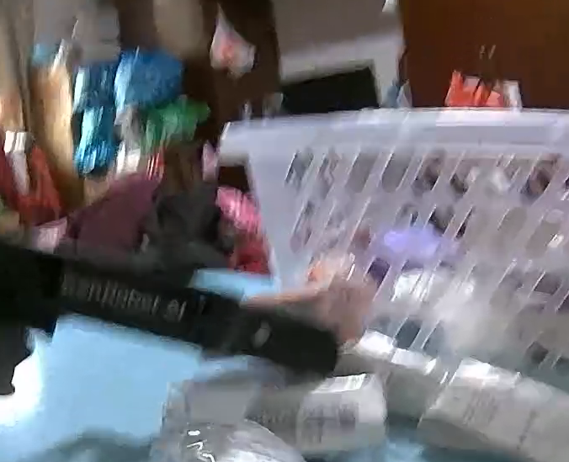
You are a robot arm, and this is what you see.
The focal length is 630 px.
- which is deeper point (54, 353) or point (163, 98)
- point (163, 98)
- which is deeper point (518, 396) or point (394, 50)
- point (394, 50)
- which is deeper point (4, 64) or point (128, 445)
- point (4, 64)
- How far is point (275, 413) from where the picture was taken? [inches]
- approx. 7.7 inches
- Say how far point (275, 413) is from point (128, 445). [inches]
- approx. 3.8 inches
